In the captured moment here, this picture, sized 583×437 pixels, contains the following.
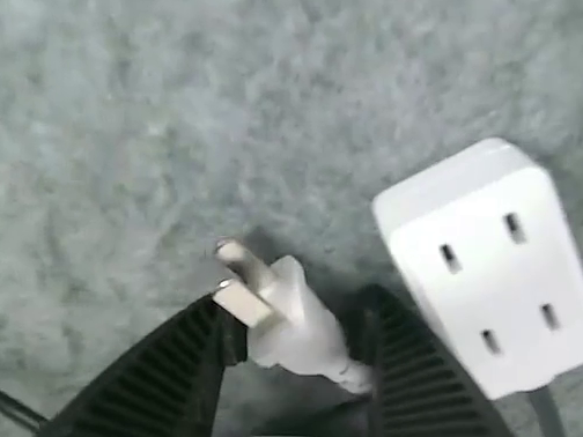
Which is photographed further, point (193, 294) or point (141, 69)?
point (193, 294)

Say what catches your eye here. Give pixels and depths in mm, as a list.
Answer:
- white outlet socket (486, 264): 99 mm
- white two-prong plug (289, 321): 102 mm

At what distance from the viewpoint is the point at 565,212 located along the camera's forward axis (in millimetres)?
113

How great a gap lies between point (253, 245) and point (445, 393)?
4.9cm

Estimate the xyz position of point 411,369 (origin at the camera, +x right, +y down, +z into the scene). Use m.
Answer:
(0.022, 0.028, 0.098)

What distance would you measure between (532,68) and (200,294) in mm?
83

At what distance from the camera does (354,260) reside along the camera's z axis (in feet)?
0.386

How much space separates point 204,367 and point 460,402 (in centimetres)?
4.8

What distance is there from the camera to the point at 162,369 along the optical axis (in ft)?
0.325

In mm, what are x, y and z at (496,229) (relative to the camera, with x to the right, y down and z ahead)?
(38, 2, 96)

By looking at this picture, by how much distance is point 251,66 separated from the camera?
0.098 m

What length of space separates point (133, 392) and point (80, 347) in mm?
40

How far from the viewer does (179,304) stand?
0.397 feet

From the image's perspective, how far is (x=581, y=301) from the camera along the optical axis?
10.4 cm

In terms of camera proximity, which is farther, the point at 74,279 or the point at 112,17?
the point at 74,279

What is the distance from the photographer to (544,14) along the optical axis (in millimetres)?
96

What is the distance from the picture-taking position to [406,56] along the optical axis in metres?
0.098
